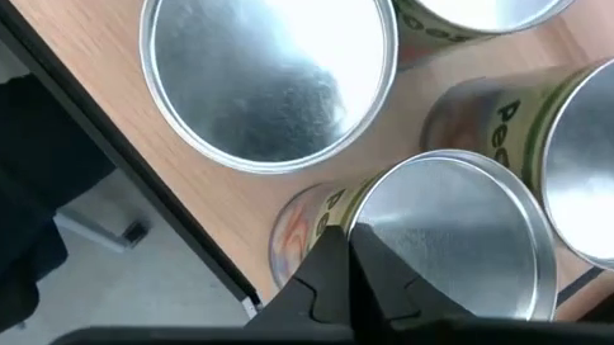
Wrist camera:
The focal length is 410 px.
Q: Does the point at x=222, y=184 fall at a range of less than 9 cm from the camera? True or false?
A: False.
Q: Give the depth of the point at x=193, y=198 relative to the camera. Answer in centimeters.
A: 21.2 cm.
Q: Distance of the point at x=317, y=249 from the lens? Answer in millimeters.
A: 88 mm.
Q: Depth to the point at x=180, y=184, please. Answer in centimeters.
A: 21.0 cm.
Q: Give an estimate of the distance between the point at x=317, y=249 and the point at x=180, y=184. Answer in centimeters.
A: 13.9 cm.
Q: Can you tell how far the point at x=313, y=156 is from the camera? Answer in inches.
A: 4.9 in.
